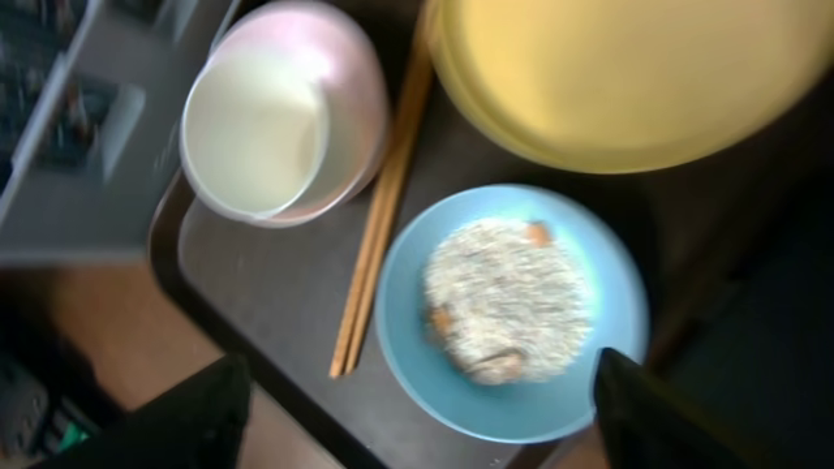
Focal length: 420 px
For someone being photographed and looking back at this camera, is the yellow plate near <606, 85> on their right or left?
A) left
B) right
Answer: A) left
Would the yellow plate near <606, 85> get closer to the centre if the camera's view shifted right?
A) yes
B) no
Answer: A) yes
